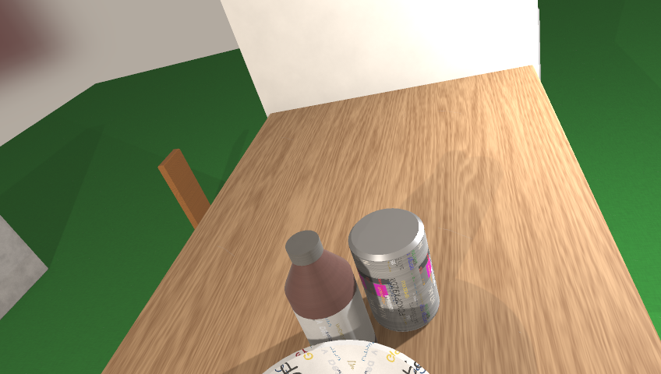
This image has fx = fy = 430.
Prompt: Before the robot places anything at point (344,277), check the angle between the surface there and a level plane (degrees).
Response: 58

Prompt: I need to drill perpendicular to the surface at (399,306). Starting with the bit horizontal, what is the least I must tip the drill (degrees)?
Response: 0

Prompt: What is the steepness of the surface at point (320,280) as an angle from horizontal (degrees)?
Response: 58

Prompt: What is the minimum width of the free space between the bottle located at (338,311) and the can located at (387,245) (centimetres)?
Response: 1.0

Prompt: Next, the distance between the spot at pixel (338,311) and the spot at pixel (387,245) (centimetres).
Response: 7.4

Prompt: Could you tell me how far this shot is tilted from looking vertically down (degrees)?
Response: 58

